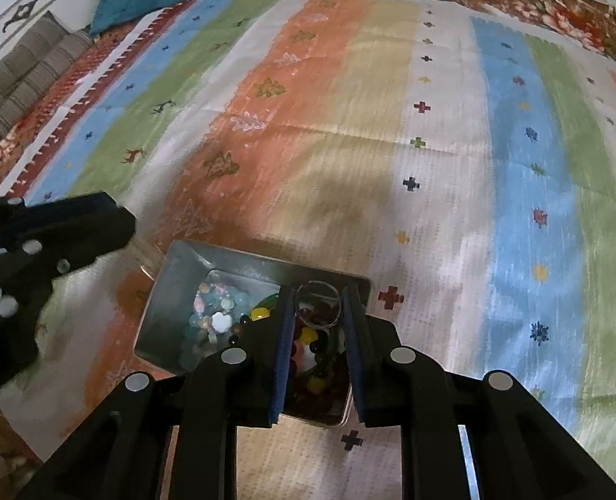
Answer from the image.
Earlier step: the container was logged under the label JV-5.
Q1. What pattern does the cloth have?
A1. It has wide coloured stripes with small motifs such as crosses and animals on them.

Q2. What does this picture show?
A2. A black robot gripper holds a small ring-shaped item above an open grey box of colourful beads and trinkets on a patterned cloth.

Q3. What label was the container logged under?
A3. JV-5

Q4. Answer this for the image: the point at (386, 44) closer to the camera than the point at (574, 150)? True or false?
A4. false

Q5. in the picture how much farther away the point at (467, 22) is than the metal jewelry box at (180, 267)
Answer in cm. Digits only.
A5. 19.3

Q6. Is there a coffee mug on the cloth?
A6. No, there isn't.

